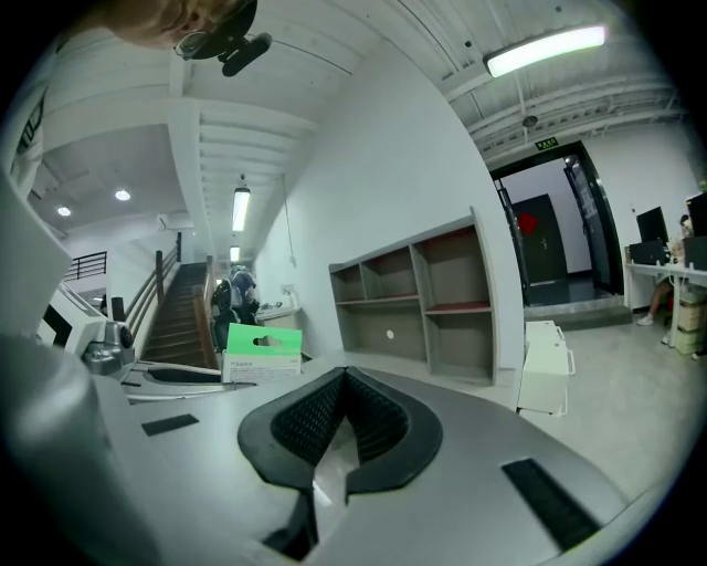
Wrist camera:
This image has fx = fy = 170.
Query: Depth-wise, how much farther is pixel (x=303, y=286) than pixel (x=335, y=333), in mm? Leave out the unit.
Result: 347
Query: how much further back is pixel (x=388, y=133) compared to pixel (x=494, y=291)
Report lengths in mm. Leave out the unit.
Result: 282
Query: i need the depth for pixel (x=381, y=138)
Report lengths in mm. Leave out the unit.
Result: 758
Query: camera to pixel (x=479, y=185) distance pls
Report lengths in mm. Leave out the unit.
Result: 481
Query: Need depth of pixel (x=465, y=362) from the camera. Report lengths in mm. Leave out the unit.
Result: 588
